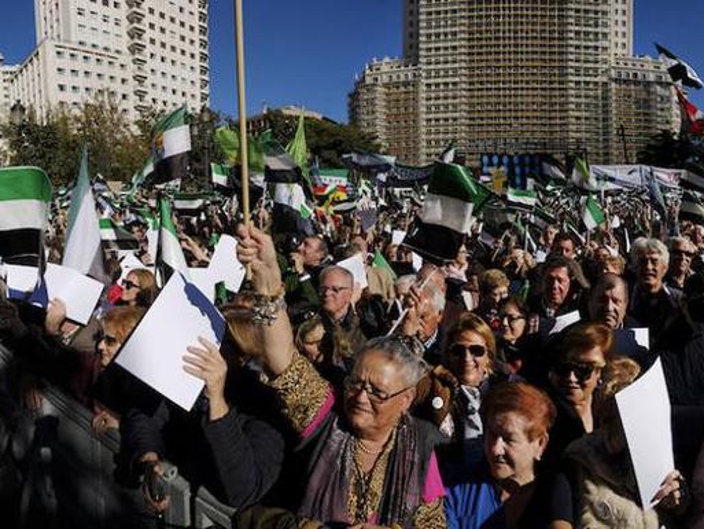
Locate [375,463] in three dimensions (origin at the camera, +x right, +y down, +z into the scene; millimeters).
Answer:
(69, 589, 2167)

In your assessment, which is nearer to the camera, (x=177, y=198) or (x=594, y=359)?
(x=594, y=359)

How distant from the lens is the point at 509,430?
2268mm

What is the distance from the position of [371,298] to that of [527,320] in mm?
1852

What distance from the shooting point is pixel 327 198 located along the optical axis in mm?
14765

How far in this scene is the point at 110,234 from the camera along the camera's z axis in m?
8.11

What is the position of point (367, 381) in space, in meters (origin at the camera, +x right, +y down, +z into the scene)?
(0.05, 0.35, 2.21)

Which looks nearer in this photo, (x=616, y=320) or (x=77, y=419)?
(x=77, y=419)

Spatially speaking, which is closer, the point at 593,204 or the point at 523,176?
the point at 593,204

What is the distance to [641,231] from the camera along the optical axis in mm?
13926

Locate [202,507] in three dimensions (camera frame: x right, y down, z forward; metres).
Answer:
(-0.46, 0.74, 2.22)

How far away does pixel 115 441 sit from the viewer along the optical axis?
270cm

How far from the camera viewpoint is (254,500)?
2102mm

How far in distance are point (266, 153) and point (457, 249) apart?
519 centimetres

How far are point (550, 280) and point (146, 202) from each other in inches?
630

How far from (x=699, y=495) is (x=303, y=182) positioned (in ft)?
25.8

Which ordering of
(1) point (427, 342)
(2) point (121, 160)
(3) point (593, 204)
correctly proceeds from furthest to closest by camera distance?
(2) point (121, 160) → (3) point (593, 204) → (1) point (427, 342)

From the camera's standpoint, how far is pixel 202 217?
18.0 meters

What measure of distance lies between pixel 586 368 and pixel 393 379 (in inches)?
38.8

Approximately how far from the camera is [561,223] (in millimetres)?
14021

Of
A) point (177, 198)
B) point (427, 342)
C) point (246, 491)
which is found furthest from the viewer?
point (177, 198)

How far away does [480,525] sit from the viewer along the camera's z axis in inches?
87.3

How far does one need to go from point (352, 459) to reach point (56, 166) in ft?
136
